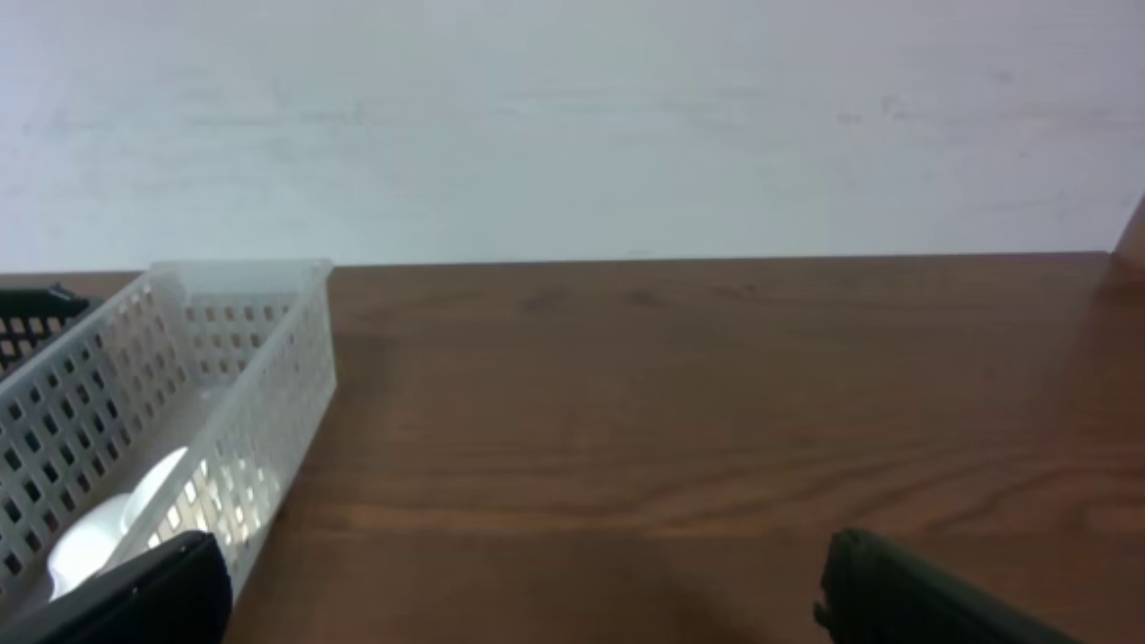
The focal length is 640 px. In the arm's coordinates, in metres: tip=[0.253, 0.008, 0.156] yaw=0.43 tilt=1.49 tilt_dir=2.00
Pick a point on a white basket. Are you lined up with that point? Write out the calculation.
White basket: pixel (190, 368)
Where the gripper would land if it went straight down: below the image
Gap right in the image ≈ -0.228 m
Gap up in the image ≈ 0.300 m
Image right, in the arm's axes = (cos(yaw), sin(yaw)) = (cos(0.43), sin(0.43)) = (0.909, 0.417)
Image up, in the arm's axes = (-sin(yaw), cos(yaw)) = (-0.417, 0.909)
Move = gap right * image right + gap up * image up = -0.228 * (0.909, 0.417) + 0.300 * (-0.417, 0.909) = (-0.332, 0.178) m
Target = tip + move = (0.253, 0.008) + (-0.332, 0.178) = (-0.079, 0.186) m
Distance to move = sqrt((-0.332)^2 + 0.178^2) = 0.377 m
Lined up (within 0.02 m)? 0.377 >= 0.02, so no
